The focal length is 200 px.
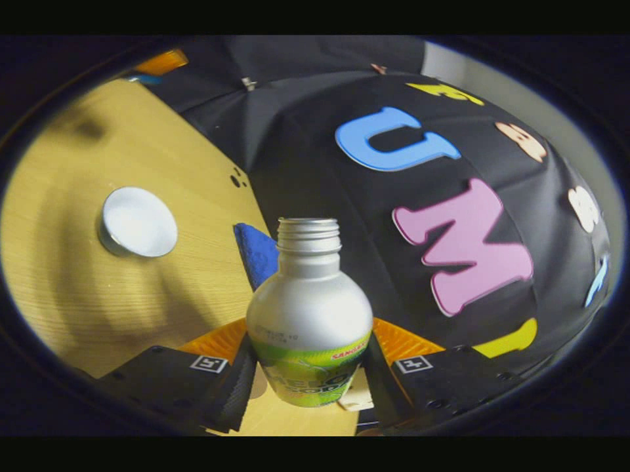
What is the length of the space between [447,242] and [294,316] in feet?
1.545

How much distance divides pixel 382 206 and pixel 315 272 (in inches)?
17.18

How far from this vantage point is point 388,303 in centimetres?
44.1

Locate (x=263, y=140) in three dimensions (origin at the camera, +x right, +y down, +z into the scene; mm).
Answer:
(-173, -379, 589)

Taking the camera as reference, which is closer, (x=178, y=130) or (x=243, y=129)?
(x=178, y=130)

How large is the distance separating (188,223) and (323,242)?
0.775 ft

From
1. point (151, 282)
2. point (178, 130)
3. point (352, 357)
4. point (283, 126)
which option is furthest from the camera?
point (283, 126)

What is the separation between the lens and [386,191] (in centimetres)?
48.0

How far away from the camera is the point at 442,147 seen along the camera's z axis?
1.397 feet

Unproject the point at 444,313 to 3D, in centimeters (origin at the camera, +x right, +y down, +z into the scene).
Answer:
(33.7, 21.6, 38.4)

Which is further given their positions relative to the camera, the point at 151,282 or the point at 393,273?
the point at 393,273

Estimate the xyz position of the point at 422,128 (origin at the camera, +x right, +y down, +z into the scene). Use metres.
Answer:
(0.335, -0.394, 0.445)

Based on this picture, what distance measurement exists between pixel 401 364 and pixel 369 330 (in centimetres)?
3.3

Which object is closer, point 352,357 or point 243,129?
point 352,357

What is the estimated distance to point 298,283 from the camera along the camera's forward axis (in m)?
0.092

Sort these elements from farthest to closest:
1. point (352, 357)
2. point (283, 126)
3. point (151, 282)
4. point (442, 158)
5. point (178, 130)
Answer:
point (283, 126) → point (442, 158) → point (178, 130) → point (151, 282) → point (352, 357)

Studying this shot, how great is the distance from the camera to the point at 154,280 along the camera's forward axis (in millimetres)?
140

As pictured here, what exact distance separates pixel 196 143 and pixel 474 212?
0.737 meters

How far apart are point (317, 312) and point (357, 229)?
1.415ft

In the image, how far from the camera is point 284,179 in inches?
23.41

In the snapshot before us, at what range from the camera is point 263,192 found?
2.042 feet

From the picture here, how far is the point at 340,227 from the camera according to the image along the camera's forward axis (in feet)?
1.687

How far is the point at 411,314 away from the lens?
415 millimetres
